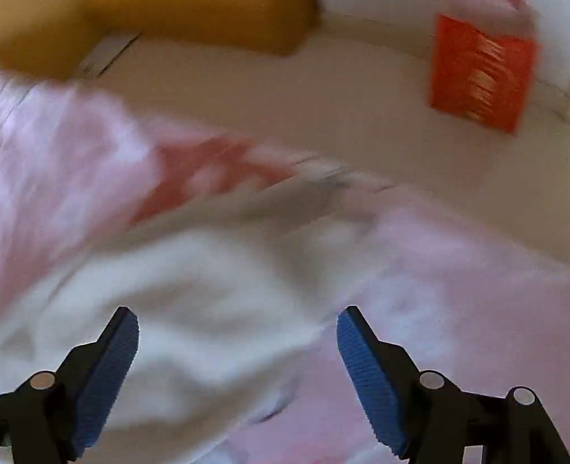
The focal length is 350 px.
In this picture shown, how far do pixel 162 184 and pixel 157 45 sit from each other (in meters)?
1.208

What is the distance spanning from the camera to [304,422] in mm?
207

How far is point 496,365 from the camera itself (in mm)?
185

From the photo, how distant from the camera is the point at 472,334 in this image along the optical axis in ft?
0.652

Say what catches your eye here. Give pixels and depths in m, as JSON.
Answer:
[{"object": "pink bedspread", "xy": [490, 314], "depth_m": 0.200}]

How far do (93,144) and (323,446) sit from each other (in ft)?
1.266

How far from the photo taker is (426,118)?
0.810 meters

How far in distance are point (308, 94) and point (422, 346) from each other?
84.3 centimetres

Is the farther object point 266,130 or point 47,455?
point 266,130

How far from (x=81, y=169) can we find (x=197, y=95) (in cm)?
76.0

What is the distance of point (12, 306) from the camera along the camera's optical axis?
27.9 centimetres

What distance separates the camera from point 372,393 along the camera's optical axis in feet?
0.291

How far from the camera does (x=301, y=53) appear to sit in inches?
38.70

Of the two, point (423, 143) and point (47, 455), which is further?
point (423, 143)

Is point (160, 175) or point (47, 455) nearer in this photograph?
point (47, 455)

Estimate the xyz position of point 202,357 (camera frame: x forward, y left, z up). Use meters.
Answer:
(0.229, 0.057, -0.090)

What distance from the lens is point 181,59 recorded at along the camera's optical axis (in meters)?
1.108

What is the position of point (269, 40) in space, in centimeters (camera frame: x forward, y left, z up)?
(94.7, 3.1, 58.7)
